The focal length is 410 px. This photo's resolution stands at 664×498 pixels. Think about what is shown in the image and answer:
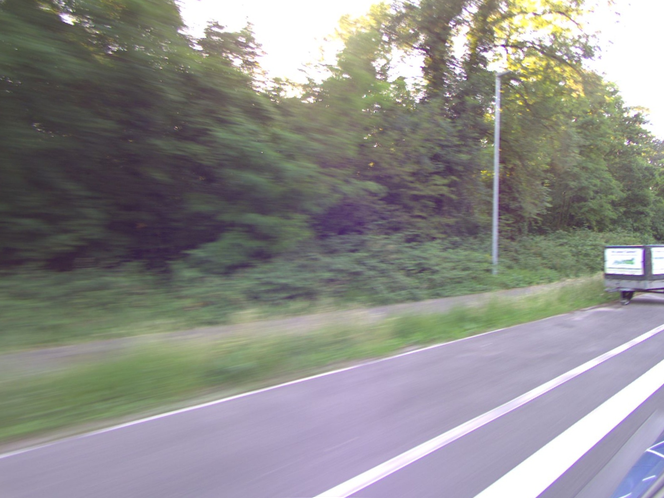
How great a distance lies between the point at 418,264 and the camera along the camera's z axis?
45.7ft

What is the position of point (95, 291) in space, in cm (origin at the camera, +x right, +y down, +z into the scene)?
(-486, 84, 844)

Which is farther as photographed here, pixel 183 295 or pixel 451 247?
pixel 451 247

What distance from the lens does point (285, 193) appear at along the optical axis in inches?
447

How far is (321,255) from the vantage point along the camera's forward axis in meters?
12.7

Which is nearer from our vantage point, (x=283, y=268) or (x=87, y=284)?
(x=87, y=284)

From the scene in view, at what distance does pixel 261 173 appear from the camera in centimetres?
1153

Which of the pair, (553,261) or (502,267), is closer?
(502,267)

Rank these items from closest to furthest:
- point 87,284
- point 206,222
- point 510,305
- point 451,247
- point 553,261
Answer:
point 87,284
point 510,305
point 206,222
point 451,247
point 553,261

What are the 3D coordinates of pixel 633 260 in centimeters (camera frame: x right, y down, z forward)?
(831, 31, 1155)

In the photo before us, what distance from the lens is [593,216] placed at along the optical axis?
116ft

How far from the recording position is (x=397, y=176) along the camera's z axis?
16.6 meters

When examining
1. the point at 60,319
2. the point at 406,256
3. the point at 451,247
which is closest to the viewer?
the point at 60,319

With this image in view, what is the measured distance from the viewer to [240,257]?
33.9 ft

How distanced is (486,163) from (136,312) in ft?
52.0

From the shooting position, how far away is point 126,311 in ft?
26.0

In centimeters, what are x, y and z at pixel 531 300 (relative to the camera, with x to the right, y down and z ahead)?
(524, 129, 1097)

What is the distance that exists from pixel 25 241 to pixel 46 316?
8.40 feet

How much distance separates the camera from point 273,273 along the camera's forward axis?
9.78 m

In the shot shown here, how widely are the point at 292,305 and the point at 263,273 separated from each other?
1027 millimetres

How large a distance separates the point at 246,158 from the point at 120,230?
4019 millimetres

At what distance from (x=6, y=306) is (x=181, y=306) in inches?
111

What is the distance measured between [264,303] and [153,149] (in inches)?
169
